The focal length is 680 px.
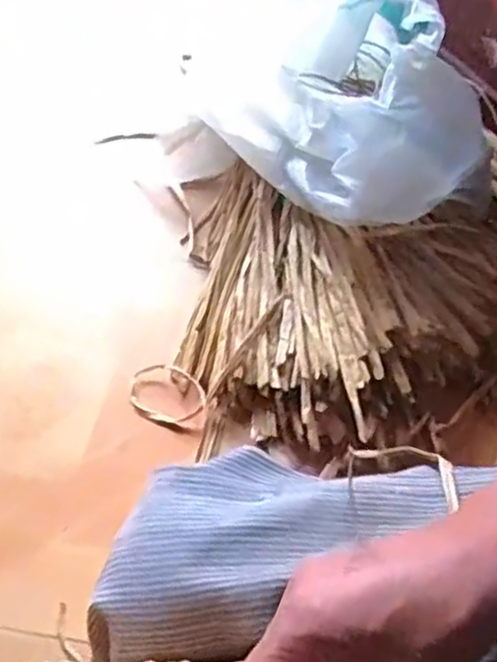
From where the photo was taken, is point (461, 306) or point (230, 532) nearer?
point (230, 532)

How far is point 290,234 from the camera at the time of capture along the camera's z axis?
1.033 meters

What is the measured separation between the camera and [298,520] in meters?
0.441

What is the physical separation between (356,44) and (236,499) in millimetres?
846

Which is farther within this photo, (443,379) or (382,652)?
(443,379)

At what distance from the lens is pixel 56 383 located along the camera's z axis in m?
1.074

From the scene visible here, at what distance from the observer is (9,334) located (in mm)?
1105

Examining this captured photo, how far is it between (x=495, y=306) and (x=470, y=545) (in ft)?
2.465

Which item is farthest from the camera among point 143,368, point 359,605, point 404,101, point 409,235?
point 143,368

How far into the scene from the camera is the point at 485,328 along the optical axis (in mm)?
974

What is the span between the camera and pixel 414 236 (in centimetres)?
98.0

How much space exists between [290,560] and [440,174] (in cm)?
74.8

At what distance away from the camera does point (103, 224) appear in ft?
4.016

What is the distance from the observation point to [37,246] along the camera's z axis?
1.203 meters

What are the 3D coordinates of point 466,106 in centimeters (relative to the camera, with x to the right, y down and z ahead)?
(34.5, -35.3, 102.9)

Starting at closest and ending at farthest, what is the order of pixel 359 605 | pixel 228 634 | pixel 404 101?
1. pixel 359 605
2. pixel 228 634
3. pixel 404 101

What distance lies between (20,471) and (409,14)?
2.752 ft

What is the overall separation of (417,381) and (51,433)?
535 mm

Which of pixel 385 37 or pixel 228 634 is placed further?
pixel 385 37

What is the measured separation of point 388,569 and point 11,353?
0.894m

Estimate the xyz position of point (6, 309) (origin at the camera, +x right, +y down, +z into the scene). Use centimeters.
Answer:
(-39.0, -3.6, 112.7)

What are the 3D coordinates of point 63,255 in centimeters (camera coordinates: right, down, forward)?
(-31.9, -13.3, 119.3)

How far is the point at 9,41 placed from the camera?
1667 mm
